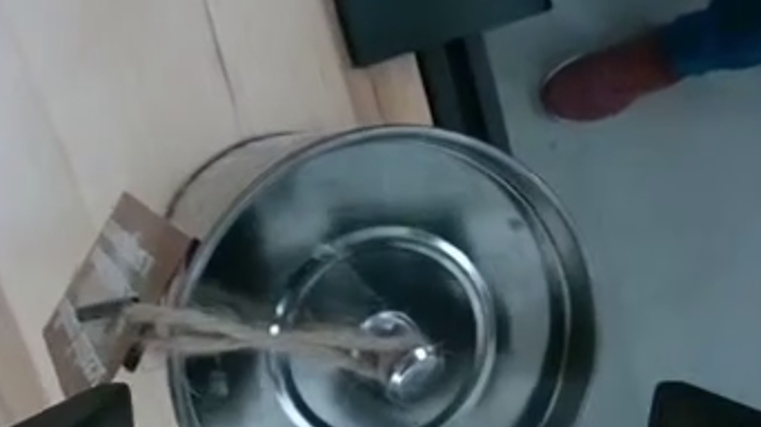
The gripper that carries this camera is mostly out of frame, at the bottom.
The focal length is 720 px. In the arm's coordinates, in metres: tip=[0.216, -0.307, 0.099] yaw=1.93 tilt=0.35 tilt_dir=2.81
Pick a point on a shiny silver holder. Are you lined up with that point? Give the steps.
Shiny silver holder: at (383, 343)
Spot straight below the gripper: (374, 401)
Gap right in the picture ~ 0.002 m
Gap up in the picture ~ 0.010 m
Picture right, in the arm's axes = (cos(yaw), sin(yaw)) = (cos(1.93), sin(1.93)) = (-0.352, 0.936)
Picture up, in the arm's axes = (-sin(yaw), cos(yaw)) = (-0.936, -0.352)
Move = gap right * picture right + gap up * picture up = 0.002 * (-0.352, 0.936) + 0.010 * (-0.936, -0.352) = (-0.010, -0.002) m
Target = tip + move = (0.216, -0.307) + (-0.010, -0.002) = (0.206, -0.309) m
Distance to move = sqrt((-0.010)**2 + (-0.002)**2) = 0.010 m
Lined up (within 0.02 m)? 0.010 < 0.02, so yes
